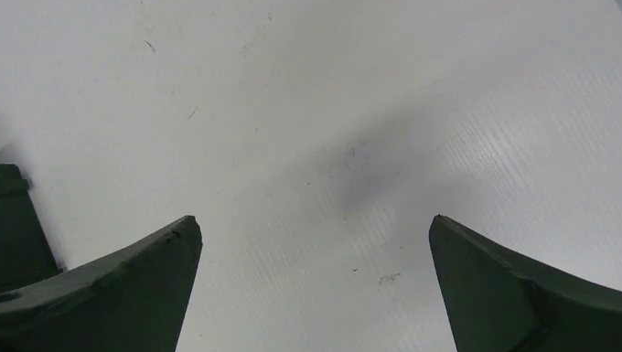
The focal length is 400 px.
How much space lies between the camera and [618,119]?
234 mm

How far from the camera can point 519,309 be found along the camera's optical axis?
0.275 ft

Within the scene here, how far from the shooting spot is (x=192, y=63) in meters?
0.32

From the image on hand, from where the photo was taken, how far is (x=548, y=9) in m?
0.24

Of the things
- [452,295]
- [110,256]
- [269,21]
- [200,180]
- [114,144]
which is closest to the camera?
[110,256]

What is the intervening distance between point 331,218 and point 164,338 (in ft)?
0.61

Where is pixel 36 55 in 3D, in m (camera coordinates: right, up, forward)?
(-0.249, 0.110, 0.360)

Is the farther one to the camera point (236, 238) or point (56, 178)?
point (56, 178)

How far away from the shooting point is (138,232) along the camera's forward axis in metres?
0.34

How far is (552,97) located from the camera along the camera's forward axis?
0.24 meters

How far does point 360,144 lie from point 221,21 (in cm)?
14.5

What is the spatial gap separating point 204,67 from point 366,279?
8.05 inches

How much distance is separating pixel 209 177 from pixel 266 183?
0.05 metres

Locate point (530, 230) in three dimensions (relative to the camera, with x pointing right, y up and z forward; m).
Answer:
(0.142, -0.035, 0.251)

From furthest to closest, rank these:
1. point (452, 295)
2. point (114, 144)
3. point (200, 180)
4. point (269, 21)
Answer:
point (114, 144), point (200, 180), point (269, 21), point (452, 295)

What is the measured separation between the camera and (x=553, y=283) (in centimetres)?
8.1

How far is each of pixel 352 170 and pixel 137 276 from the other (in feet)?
0.66

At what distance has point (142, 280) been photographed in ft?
0.33

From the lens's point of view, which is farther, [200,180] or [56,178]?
[56,178]

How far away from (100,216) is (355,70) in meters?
0.25

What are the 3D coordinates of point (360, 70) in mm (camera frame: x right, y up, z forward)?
(35, 74, 277)

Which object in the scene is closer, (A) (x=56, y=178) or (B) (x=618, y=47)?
(B) (x=618, y=47)

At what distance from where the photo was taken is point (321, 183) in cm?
29.0
